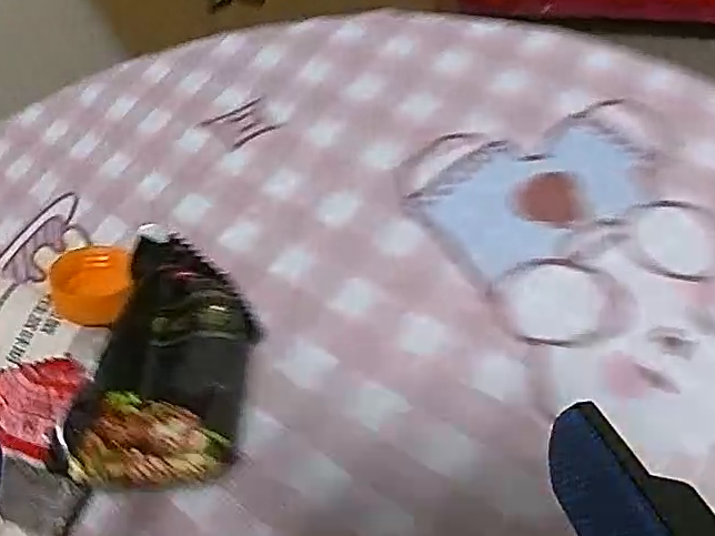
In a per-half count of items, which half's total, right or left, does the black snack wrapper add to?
left
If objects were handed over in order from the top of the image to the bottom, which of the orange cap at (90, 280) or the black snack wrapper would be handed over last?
the black snack wrapper
